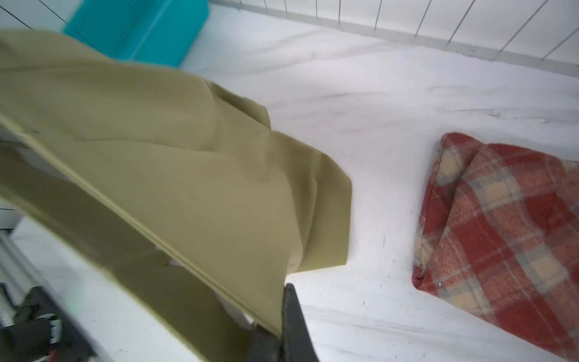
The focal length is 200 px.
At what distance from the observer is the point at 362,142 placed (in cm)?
34.4

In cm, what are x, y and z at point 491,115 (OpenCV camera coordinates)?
(32.4, -9.3, 31.2)

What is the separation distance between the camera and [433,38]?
0.368 meters

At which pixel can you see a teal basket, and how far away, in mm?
(137, 27), 542 mm

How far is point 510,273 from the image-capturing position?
0.746ft

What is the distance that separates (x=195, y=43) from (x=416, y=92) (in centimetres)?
49.1

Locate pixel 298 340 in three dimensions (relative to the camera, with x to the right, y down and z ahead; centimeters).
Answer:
(0.5, 4.7, 6.4)

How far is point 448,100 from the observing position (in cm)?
33.1

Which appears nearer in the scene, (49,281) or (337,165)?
(337,165)

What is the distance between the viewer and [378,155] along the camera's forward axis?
13.09 inches

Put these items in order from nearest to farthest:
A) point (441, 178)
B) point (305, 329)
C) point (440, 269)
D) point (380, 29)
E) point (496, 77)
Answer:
point (305, 329) → point (440, 269) → point (441, 178) → point (496, 77) → point (380, 29)

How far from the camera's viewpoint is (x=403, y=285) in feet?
0.921

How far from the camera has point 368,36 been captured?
0.394 meters

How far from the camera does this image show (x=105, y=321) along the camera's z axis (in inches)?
14.18

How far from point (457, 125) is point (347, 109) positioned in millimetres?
170

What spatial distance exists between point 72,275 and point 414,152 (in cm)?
66.6

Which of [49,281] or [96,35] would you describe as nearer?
[49,281]

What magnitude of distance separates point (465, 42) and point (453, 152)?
218 millimetres

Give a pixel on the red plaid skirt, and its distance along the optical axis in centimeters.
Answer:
(501, 238), 23.5 centimeters
